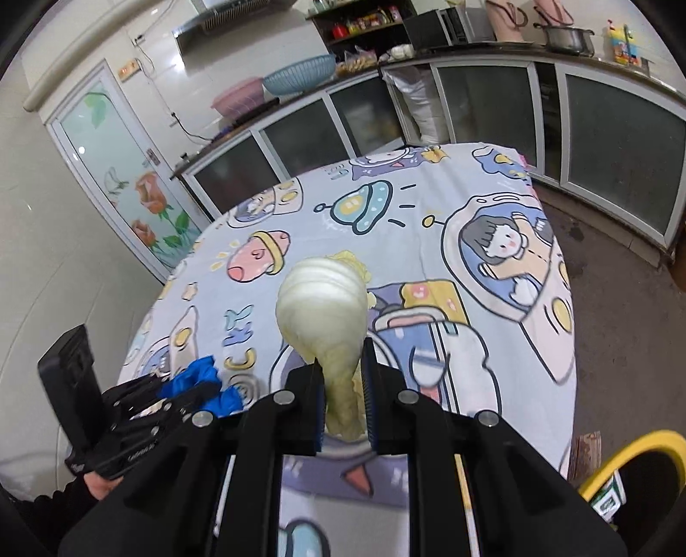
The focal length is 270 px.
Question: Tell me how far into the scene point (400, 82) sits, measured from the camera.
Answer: Roughly 50.0 in

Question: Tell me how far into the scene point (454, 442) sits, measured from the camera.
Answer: Roughly 2.4 in

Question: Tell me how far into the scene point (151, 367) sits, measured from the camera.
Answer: Roughly 16.3 in

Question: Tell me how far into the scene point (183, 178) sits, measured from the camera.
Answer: Roughly 46.6 in

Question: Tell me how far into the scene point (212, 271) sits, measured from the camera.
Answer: Roughly 21.8 in

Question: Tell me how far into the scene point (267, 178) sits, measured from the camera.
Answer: Roughly 56.7 in

